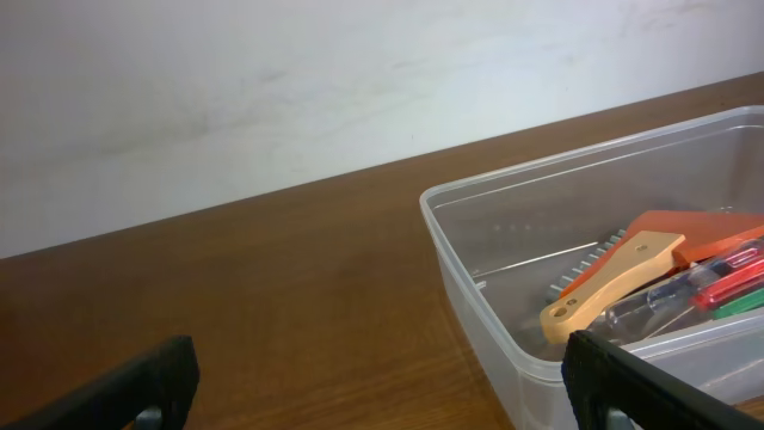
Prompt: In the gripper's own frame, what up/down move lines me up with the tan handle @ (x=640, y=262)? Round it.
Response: 3 inches down

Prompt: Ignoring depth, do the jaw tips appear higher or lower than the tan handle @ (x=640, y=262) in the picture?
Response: lower

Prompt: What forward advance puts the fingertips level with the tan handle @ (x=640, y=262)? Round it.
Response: approximately 7 inches

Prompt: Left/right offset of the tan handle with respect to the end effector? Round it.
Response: 8 inches right

